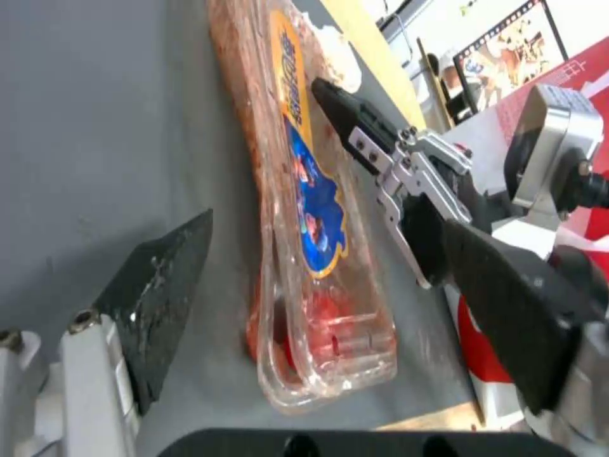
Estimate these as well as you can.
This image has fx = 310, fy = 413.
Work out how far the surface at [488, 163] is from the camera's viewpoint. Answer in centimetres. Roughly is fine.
In camera coordinates, the surface at [488, 163] has a depth of 37 cm.
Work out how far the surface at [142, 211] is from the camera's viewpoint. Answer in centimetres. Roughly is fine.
In camera coordinates, the surface at [142, 211] has a depth of 12 cm.
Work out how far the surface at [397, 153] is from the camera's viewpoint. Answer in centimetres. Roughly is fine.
In camera coordinates, the surface at [397, 153] has a depth of 19 cm.
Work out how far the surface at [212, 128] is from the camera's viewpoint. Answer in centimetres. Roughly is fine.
In camera coordinates, the surface at [212, 128] has a depth of 17 cm.
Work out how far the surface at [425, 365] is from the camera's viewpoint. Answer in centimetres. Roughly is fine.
In camera coordinates, the surface at [425, 365] has a depth of 30 cm.
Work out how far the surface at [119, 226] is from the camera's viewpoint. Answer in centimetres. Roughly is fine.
In camera coordinates, the surface at [119, 226] has a depth of 12 cm.
